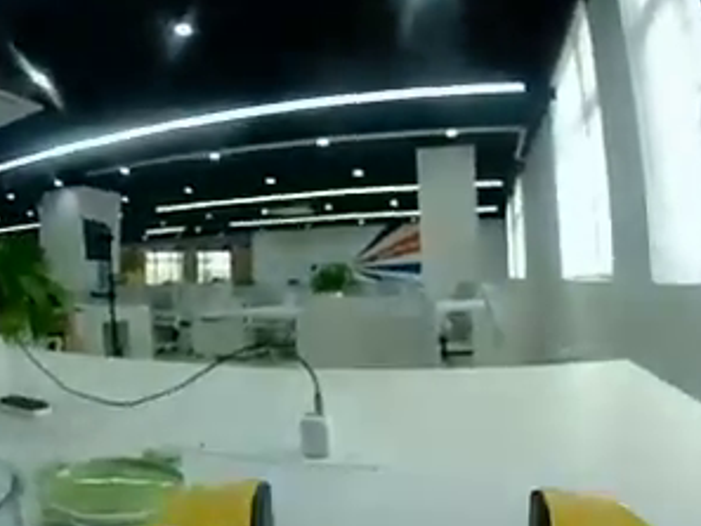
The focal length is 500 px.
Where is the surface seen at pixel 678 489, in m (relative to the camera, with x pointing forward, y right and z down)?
(0.346, 0.288, 0.210)

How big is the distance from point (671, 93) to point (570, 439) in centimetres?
162.6

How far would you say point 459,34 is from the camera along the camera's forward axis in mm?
3404

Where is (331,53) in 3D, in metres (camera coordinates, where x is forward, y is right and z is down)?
(3.727, -0.186, -1.660)

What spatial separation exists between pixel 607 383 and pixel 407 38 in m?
3.323

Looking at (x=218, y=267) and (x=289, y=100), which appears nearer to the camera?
(x=289, y=100)

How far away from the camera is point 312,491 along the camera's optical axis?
1.509 feet

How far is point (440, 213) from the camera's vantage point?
5298mm

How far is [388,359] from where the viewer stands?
1.732 metres

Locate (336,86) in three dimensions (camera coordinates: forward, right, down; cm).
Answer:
(425.8, -15.4, -156.8)

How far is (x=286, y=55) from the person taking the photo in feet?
12.323

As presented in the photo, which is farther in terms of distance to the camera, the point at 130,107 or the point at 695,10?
the point at 130,107

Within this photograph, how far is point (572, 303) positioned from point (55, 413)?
343.7 cm

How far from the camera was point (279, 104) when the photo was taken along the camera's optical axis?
4.308 meters

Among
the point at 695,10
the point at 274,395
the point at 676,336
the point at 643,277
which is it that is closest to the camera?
the point at 274,395

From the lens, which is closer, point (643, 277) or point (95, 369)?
point (95, 369)

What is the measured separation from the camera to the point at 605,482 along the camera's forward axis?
39.8 cm

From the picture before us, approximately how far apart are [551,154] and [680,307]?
307.6 centimetres

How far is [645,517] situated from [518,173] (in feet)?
18.046

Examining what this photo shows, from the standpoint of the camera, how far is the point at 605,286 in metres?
2.569

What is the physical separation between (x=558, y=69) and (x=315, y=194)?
2.914 m

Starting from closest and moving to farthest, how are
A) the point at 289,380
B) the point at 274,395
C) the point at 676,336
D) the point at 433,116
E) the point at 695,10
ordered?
the point at 274,395
the point at 289,380
the point at 695,10
the point at 676,336
the point at 433,116

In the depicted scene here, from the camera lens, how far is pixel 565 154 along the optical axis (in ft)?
12.317
